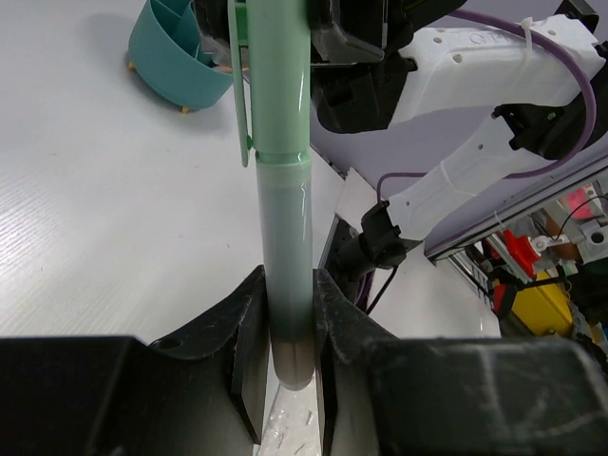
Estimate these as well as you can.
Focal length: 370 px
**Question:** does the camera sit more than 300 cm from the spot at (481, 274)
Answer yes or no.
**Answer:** No.

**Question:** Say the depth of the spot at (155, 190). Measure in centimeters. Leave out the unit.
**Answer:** 45

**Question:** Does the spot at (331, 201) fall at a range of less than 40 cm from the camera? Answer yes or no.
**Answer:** No.

